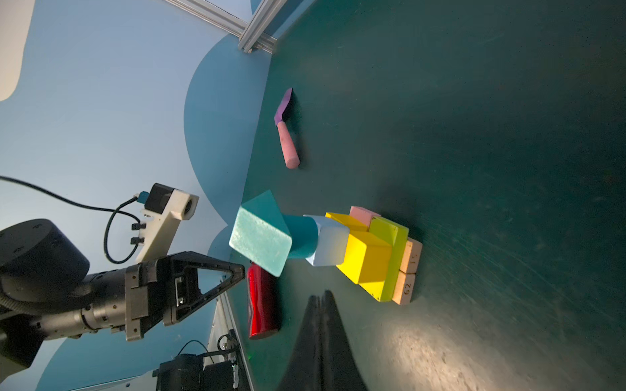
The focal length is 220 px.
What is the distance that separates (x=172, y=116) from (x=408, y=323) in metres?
0.699

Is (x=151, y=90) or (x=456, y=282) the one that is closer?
(x=456, y=282)

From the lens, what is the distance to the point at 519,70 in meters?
0.146

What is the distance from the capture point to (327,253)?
6.96 inches

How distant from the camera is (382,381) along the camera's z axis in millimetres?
213

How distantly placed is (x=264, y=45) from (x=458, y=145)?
67.4cm

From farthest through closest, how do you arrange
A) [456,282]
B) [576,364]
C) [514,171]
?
[456,282] > [514,171] > [576,364]

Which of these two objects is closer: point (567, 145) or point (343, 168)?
point (567, 145)

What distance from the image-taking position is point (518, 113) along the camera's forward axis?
0.145m

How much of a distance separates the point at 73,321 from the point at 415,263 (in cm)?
32.7

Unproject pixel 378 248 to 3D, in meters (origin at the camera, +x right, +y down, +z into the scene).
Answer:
(0.050, 0.037, 0.174)

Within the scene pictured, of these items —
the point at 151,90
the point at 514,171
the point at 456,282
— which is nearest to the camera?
the point at 514,171

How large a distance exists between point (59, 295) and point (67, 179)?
0.493 metres

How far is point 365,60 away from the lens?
0.933 feet

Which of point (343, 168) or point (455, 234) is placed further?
point (343, 168)

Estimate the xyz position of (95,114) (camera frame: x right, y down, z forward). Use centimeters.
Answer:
(-53.5, -18.8, 54.4)

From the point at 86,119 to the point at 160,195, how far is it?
1.643 ft

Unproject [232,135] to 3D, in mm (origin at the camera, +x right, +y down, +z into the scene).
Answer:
(-247, -178, 686)

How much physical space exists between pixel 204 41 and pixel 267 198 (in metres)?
0.664

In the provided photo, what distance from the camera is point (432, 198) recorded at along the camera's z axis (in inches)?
7.46

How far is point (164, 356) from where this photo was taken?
0.741 m

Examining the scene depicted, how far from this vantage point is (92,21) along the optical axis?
1.659 feet

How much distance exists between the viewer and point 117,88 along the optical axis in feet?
1.809
